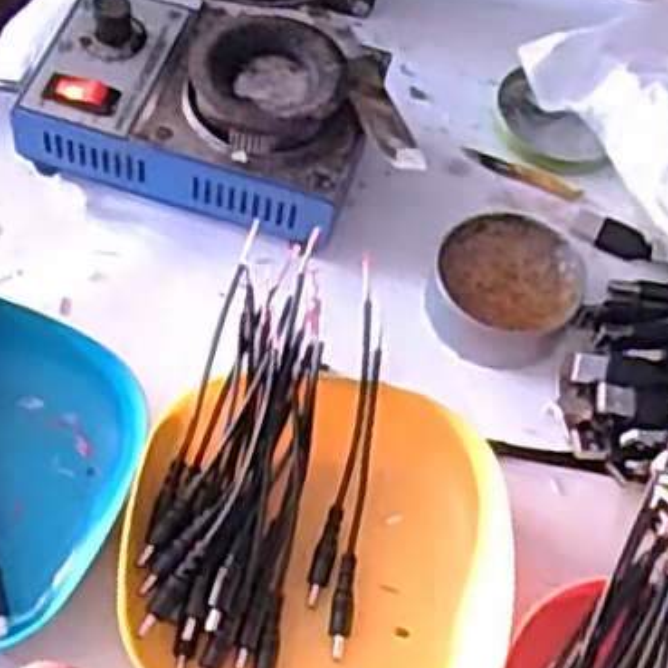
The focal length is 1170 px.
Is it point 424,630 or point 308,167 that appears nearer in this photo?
point 424,630

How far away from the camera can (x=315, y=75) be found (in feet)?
1.683

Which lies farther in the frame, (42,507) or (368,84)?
(368,84)

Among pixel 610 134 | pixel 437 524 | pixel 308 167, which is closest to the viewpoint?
pixel 437 524

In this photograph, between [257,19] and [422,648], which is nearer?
[422,648]

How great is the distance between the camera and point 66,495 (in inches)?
17.81

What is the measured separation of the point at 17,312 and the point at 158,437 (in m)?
0.082

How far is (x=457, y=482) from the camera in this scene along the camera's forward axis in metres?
0.460

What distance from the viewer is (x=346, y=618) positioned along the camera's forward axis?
0.437 meters

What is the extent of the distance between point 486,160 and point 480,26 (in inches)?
3.61

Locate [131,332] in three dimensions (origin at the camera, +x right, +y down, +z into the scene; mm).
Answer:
(-88, -1, 502)

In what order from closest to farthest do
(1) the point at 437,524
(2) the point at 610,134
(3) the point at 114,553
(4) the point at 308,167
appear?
(3) the point at 114,553
(1) the point at 437,524
(4) the point at 308,167
(2) the point at 610,134

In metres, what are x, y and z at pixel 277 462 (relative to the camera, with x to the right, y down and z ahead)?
(-0.022, 0.049, 0.448)

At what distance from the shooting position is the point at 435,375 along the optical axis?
0.508 metres

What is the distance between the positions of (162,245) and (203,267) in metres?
0.024

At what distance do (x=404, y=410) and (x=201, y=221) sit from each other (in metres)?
0.138

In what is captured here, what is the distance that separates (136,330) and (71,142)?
89 mm

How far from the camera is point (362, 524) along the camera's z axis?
17.80 inches

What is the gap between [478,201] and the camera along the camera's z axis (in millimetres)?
563

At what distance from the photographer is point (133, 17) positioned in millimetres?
539

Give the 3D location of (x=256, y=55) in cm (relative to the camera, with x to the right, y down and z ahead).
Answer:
(-3.5, -12.3, 52.2)

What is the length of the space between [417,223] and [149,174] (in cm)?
12.7

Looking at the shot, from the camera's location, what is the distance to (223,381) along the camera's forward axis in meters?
0.455
